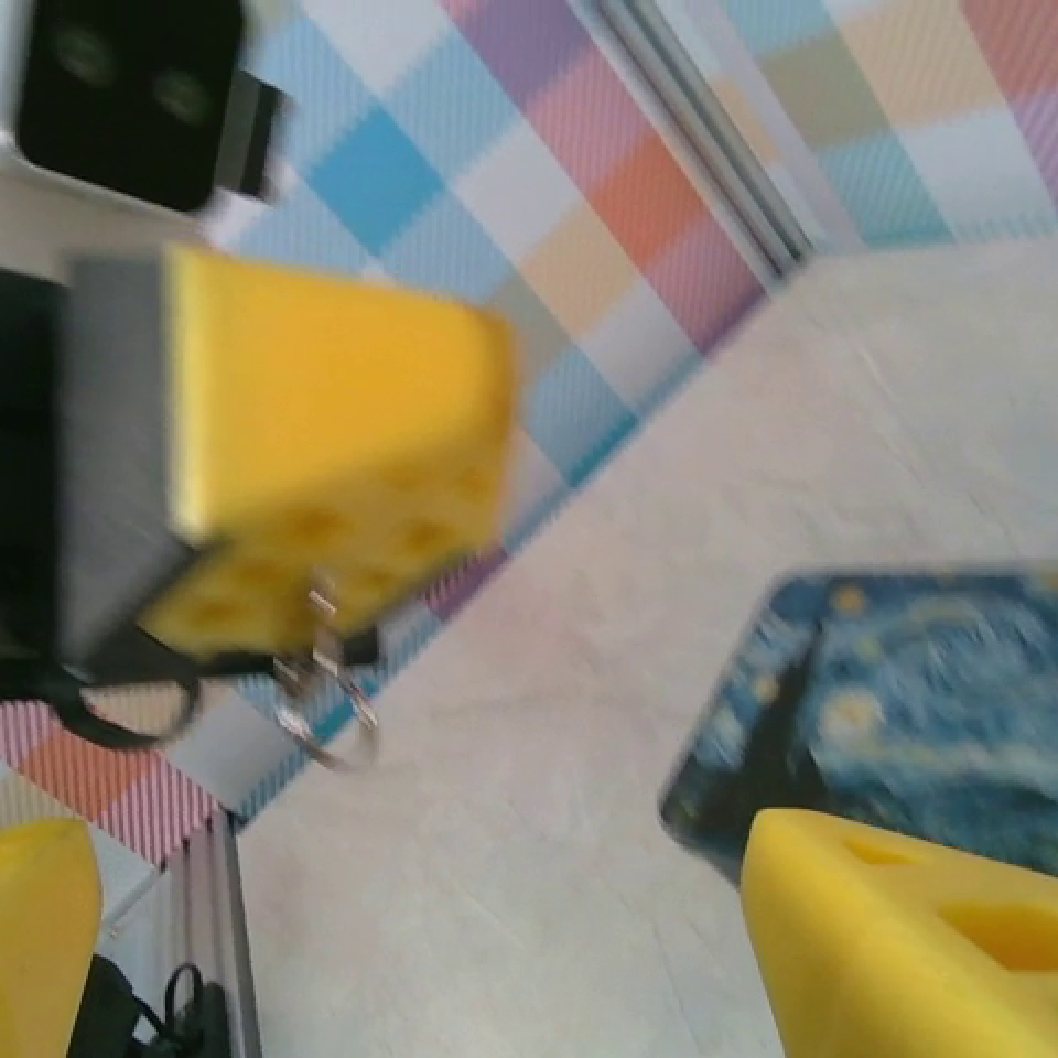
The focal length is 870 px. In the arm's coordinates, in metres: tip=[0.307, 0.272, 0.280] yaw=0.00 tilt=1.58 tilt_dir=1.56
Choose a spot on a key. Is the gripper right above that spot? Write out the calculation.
Key: at (322, 655)
Where the gripper would land: below the image
Gap right in the image ≈ -0.018 m
Gap up in the image ≈ 0.052 m
Image right, in the arm's axes = (cos(yaw), sin(yaw)) = (cos(0.00), sin(0.00)) = (1.000, 0.000)
Image up, in the arm's axes = (-sin(yaw), cos(yaw)) = (0.000, 1.000)
Move = gap right × image right + gap up × image up = -0.018 × (1.000, 0.000) + 0.052 × (0.000, 1.000) = (-0.018, 0.052) m
New position = tip + move = (0.307, 0.272) + (-0.018, 0.052) = (0.289, 0.324) m
Length of the move = √((-0.018)² + 0.052²) = 0.055 m
Lined up (within 0.02 m)? 0.055 ≥ 0.02, so no
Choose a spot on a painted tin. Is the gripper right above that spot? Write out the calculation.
Painted tin: at (946, 704)
Where the gripper would land: below the image
Gap right in the image ≈ 0.068 m
Gap up in the image ≈ 0.159 m
Image right, in the arm's axes = (cos(yaw), sin(yaw)) = (cos(0.00), sin(0.00)) = (1.000, 0.000)
Image up, in the arm's axes = (-sin(yaw), cos(yaw)) = (0.000, 1.000)
Move = gap right × image right + gap up × image up = 0.068 × (1.000, 0.000) + 0.159 × (0.000, 1.000) = (0.068, 0.159) m
New position = tip + move = (0.307, 0.272) + (0.068, 0.159) = (0.375, 0.431) m
Length of the move = √(0.068² + 0.159²) = 0.173 m
Lined up (within 0.02 m)? 0.173 ≥ 0.02, so no
